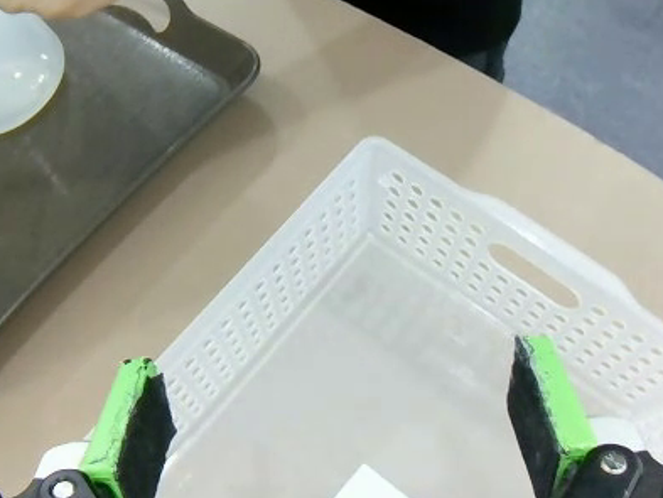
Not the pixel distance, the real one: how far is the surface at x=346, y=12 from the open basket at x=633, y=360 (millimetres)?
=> Roughly 325 millimetres in a straight line.
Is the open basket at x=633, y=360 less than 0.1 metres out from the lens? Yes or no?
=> no
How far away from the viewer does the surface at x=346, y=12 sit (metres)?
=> Looks like 0.451 metres.
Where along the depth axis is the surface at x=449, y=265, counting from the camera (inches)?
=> Somewhere near 13.2 inches.
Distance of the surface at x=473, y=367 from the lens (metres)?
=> About 0.327 metres.
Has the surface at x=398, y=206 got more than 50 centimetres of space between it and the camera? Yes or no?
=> no
